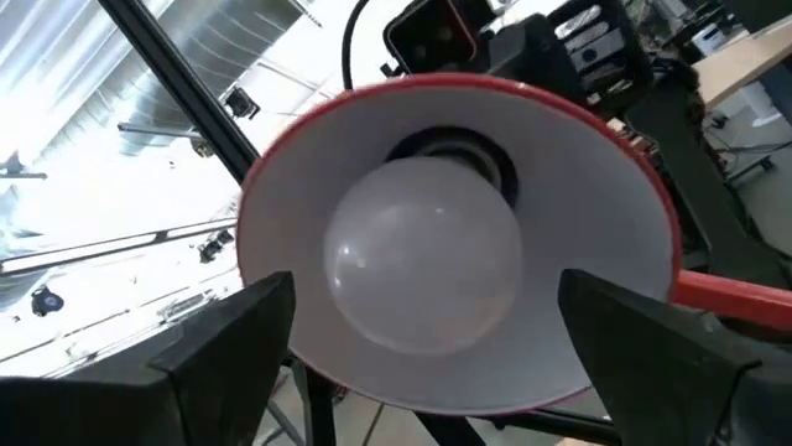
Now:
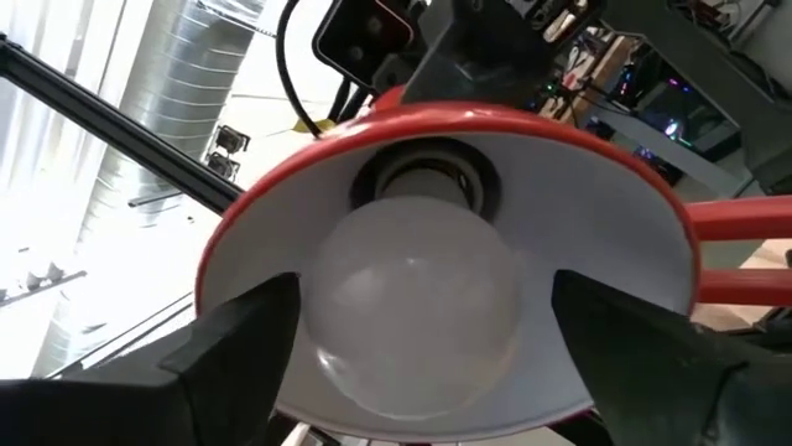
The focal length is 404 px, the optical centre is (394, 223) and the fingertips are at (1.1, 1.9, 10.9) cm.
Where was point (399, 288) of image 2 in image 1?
[419, 229]
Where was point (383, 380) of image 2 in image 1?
[384, 307]
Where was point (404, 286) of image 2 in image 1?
[424, 229]
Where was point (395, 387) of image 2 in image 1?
[392, 315]
